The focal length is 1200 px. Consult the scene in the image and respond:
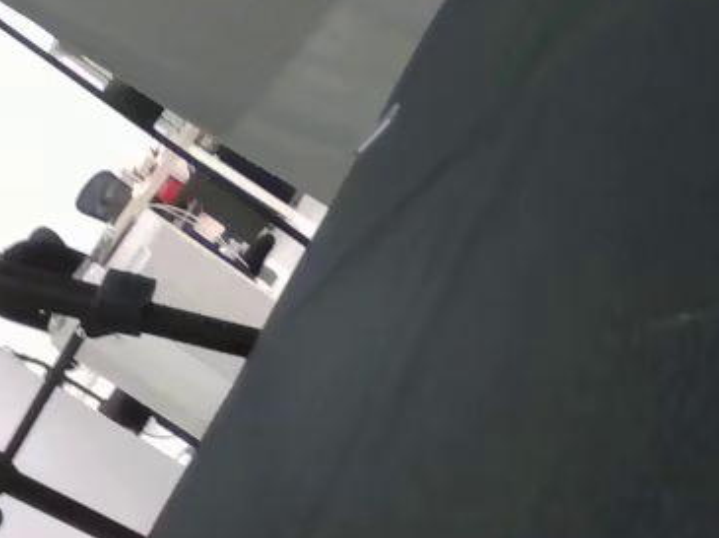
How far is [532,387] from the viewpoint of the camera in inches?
11.52

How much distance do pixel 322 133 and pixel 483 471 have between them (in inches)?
78.85

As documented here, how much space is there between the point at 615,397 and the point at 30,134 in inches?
277.06

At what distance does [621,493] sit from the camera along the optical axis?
0.225m

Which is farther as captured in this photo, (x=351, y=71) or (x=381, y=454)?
(x=351, y=71)

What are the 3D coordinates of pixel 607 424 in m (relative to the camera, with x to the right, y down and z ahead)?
(0.051, 0.032, 0.247)

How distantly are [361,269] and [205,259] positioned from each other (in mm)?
2076

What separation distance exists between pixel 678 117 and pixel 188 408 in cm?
249.7

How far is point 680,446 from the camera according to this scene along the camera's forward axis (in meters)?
0.218

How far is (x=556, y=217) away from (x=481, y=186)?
0.329ft

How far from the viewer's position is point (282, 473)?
44.5cm

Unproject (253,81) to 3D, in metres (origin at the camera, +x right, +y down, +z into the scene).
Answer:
(-0.192, -0.338, 2.185)

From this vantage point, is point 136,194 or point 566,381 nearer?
point 566,381

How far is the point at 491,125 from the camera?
1.650 ft

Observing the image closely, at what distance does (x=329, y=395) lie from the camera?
1.498 feet

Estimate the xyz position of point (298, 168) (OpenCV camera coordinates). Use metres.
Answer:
(-0.120, -0.198, 2.377)

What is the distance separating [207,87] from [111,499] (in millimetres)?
887

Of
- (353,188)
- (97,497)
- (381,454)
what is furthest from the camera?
(97,497)

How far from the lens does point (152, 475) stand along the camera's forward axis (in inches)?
102.71

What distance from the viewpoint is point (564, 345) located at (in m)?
0.291

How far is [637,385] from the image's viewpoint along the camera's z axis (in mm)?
247

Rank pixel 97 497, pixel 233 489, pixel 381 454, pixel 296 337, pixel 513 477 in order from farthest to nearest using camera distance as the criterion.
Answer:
pixel 97 497, pixel 296 337, pixel 233 489, pixel 381 454, pixel 513 477

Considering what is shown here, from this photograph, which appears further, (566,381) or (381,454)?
(381,454)
